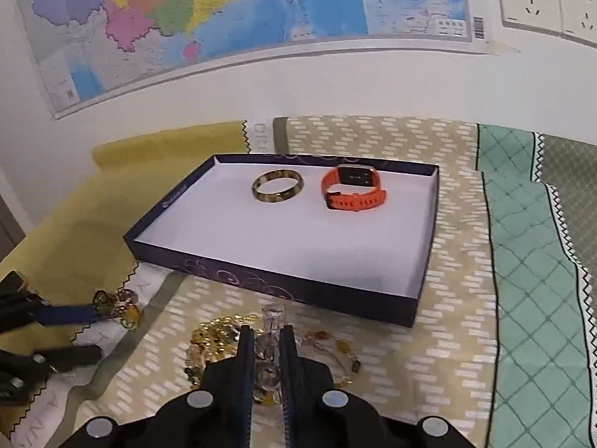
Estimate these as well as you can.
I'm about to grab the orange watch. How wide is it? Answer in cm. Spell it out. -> seven centimetres
